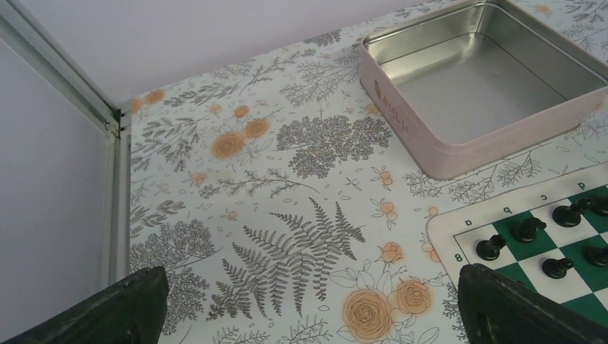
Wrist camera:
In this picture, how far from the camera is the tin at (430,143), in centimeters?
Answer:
About 28.1cm.
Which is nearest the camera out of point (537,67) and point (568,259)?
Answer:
Point (568,259).
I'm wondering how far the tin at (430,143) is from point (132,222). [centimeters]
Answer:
About 31.5cm.
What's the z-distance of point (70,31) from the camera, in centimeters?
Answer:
About 37.5cm.
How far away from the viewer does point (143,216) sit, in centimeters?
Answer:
About 33.5cm.
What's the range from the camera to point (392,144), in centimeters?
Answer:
About 33.9cm.
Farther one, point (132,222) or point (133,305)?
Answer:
Point (132,222).
